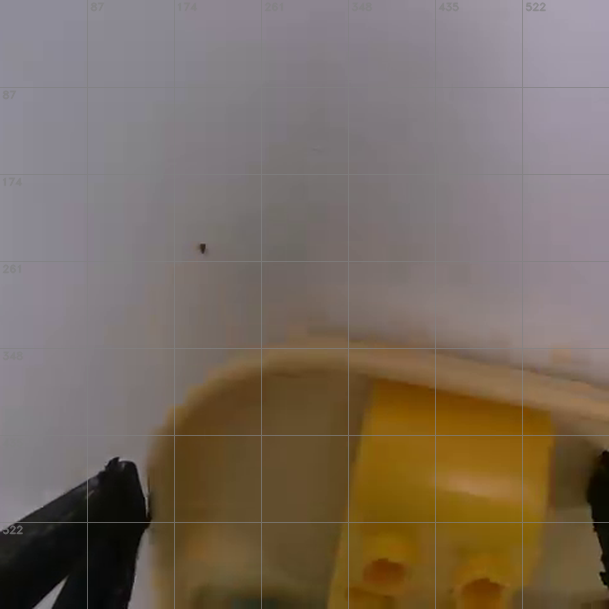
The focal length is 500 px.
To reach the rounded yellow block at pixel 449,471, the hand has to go right.
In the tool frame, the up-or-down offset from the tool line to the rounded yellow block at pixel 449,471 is 0.015 metres up.
